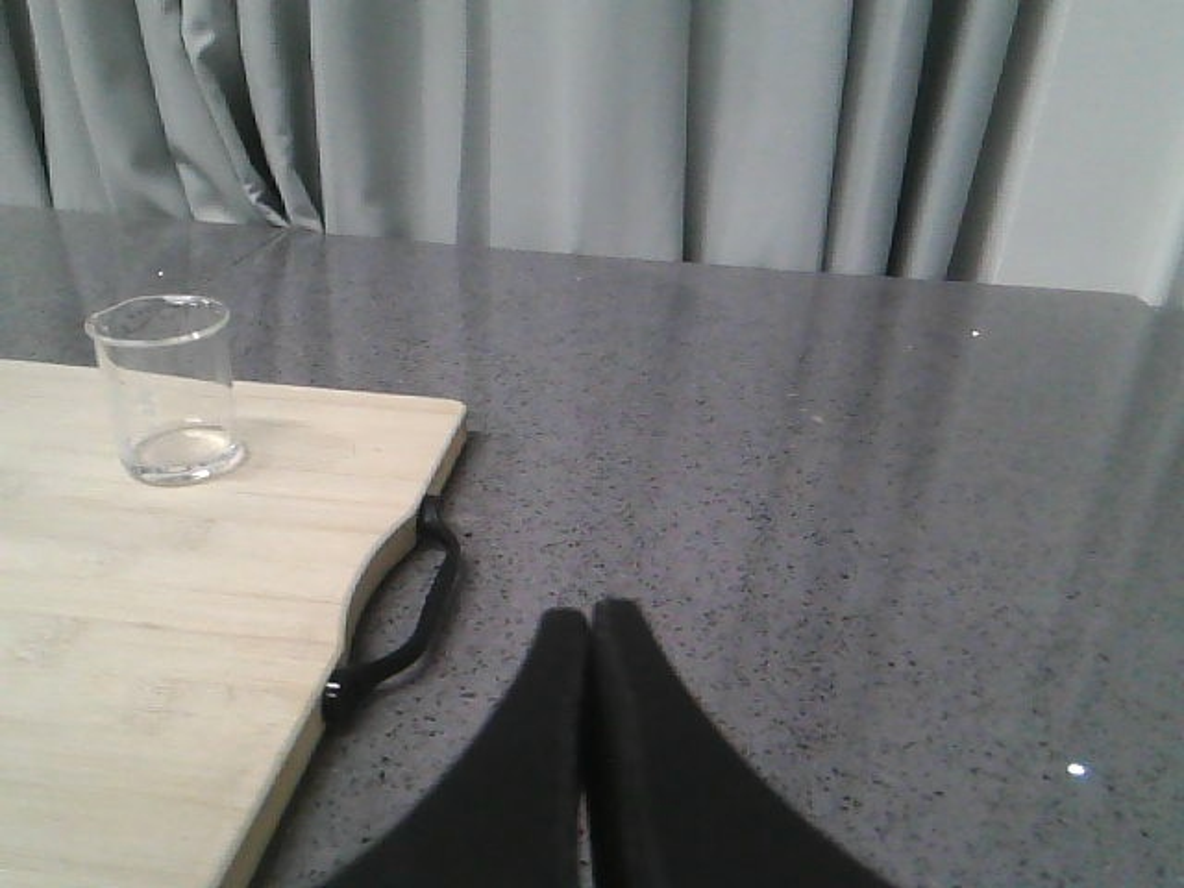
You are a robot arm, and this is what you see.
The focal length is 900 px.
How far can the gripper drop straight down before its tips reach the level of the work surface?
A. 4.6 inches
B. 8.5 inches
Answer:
A. 4.6 inches
